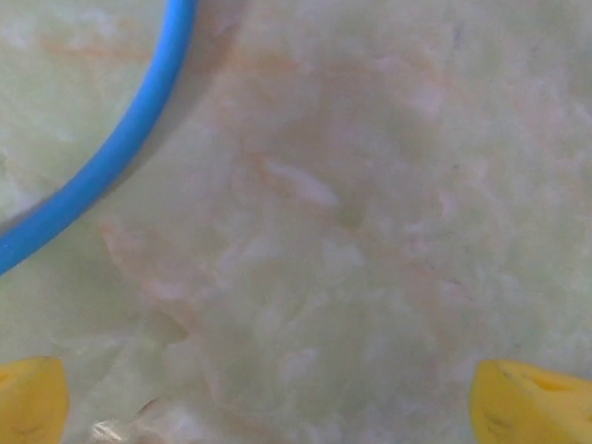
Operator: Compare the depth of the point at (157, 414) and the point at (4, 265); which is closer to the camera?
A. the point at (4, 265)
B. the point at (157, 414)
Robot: A. the point at (4, 265)
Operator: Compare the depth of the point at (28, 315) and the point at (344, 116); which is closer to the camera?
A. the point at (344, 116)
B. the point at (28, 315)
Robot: B. the point at (28, 315)
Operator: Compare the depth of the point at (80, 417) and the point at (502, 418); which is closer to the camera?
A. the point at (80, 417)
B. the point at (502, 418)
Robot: B. the point at (502, 418)
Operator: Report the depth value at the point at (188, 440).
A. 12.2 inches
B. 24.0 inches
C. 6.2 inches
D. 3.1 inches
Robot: C. 6.2 inches
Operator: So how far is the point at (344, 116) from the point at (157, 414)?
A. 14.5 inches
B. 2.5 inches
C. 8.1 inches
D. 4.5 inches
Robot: D. 4.5 inches
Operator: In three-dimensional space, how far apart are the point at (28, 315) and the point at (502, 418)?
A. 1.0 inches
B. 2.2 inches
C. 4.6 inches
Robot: C. 4.6 inches
